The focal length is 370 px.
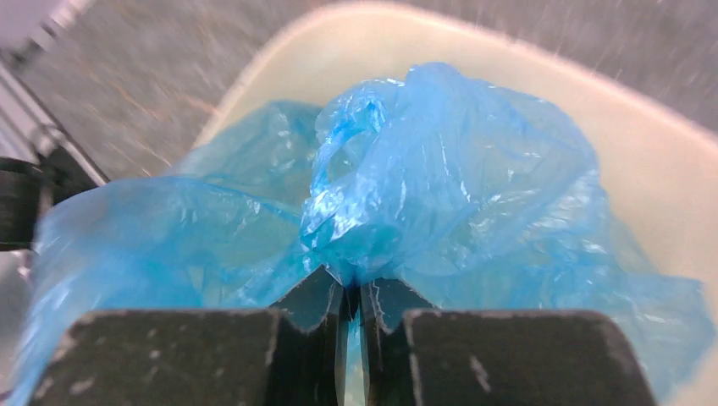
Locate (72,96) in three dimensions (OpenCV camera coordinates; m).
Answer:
(-0.377, -0.144, 0.480)

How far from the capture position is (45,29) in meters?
0.506

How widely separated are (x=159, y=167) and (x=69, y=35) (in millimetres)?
241

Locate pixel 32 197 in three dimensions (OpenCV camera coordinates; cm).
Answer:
(-31.2, -0.7, 34.9)

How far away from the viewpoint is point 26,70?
0.498 meters

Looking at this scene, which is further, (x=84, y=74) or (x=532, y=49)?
(x=84, y=74)

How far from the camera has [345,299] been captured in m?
0.092

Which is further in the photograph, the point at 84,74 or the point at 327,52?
the point at 84,74

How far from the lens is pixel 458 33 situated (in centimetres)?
14.2

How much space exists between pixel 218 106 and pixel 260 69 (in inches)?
12.74

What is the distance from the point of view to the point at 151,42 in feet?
1.542

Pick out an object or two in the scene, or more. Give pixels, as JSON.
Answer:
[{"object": "bag", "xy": [449, 169]}]

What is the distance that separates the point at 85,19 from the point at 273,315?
63.7 centimetres

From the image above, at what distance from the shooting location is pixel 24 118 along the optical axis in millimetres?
486

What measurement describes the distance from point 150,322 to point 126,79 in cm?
54.7

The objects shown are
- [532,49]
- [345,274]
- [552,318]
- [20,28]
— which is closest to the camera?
[552,318]

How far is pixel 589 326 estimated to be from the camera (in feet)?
0.107

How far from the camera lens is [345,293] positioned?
0.099 metres
